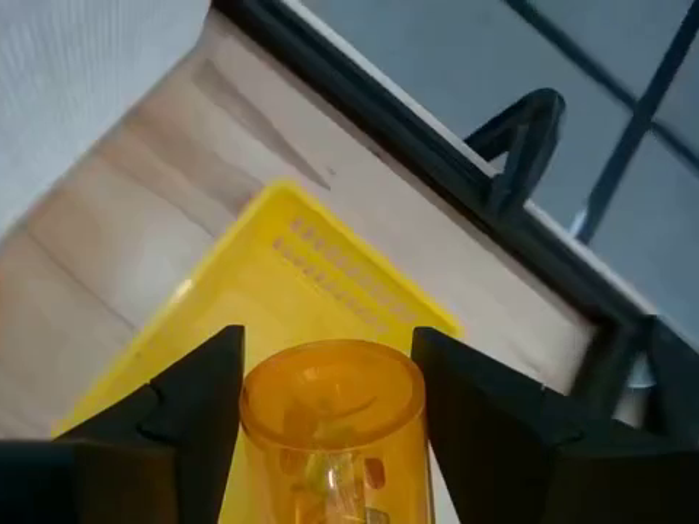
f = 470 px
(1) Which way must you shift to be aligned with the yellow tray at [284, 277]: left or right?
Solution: left
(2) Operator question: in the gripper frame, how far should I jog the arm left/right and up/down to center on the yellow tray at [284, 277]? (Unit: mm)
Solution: left by 11 mm, down by 40 mm
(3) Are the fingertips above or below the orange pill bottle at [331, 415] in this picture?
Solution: above
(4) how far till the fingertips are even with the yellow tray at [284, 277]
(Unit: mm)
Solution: 142 mm
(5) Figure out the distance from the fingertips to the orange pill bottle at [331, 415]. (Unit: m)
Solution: 0.024 m
